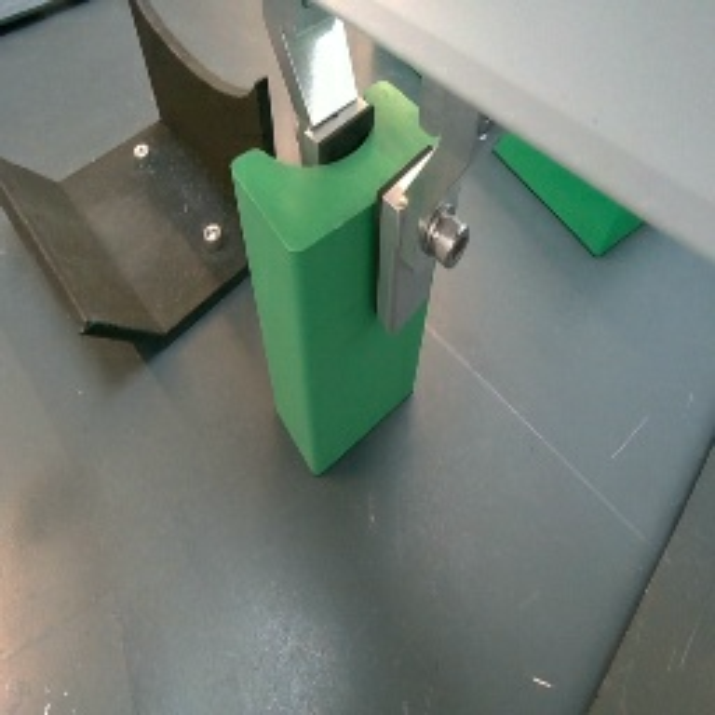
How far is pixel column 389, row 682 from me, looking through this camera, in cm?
Close to 15.7 cm.
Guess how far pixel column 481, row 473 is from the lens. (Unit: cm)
Maybe 19.2 cm.
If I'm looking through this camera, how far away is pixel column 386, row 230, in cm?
Maybe 12.9 cm.
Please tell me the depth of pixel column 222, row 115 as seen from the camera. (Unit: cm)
It's 22.2 cm away.
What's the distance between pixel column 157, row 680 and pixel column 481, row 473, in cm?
roughly 14.1 cm
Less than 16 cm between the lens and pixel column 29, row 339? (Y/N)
N
